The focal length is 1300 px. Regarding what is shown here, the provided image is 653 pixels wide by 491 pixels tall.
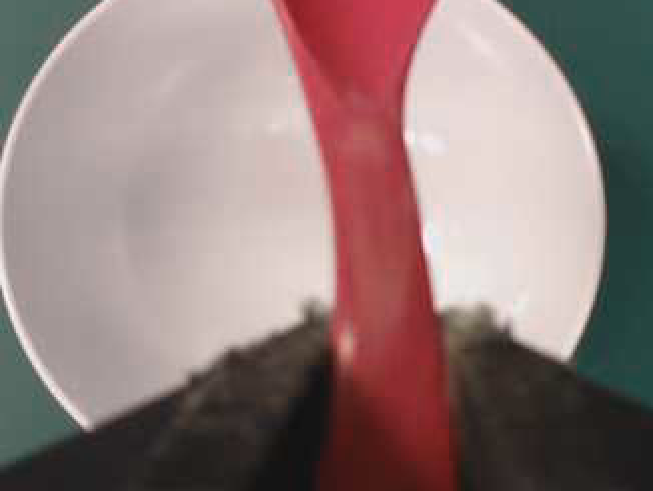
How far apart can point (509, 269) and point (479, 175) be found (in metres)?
0.032

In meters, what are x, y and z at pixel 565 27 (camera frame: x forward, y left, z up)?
(0.421, -0.078, 0.071)

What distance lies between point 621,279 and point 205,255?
0.126 m

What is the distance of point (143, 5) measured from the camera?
1.192 feet

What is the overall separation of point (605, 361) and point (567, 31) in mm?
110

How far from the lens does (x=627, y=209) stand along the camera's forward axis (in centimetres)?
40.0

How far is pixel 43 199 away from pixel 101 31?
0.158ft

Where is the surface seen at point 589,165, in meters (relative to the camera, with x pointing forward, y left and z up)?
(0.345, -0.070, 0.021)

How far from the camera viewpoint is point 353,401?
0.149m

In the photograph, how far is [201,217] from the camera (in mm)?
389

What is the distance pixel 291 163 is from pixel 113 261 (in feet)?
0.202

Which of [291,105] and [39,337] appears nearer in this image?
[39,337]

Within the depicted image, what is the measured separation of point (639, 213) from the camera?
400 mm

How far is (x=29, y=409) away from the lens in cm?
37.9

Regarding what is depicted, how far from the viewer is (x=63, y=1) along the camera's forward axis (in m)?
0.423

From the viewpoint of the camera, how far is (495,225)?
1.242 ft

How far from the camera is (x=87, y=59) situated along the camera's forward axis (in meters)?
0.361

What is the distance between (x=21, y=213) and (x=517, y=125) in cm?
13.9

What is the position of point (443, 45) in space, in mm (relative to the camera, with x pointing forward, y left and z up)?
(378, -34, 58)
